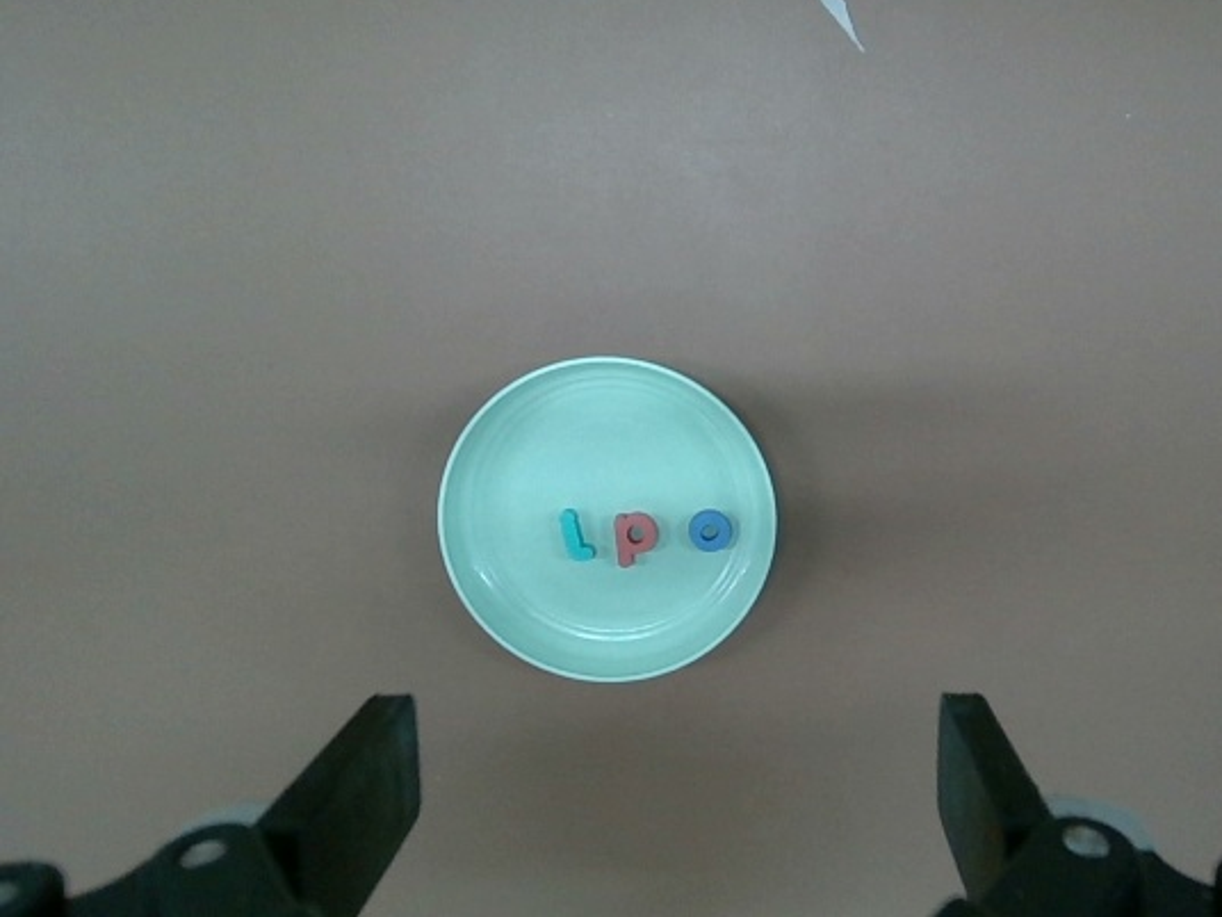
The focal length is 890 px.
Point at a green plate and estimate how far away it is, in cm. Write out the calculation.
Position in the image: (600, 439)
Edges: (438, 520), (776, 520)
Span in pixels = 776 − 438 = 338 px
Actual span ≈ 19.7 cm
Distance from the camera = focal length × actual span / span in pixels = 890 × 19.7 / 338 = 51.9 cm
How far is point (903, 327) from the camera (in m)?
0.530
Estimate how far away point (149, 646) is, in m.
0.549
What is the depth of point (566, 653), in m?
0.535
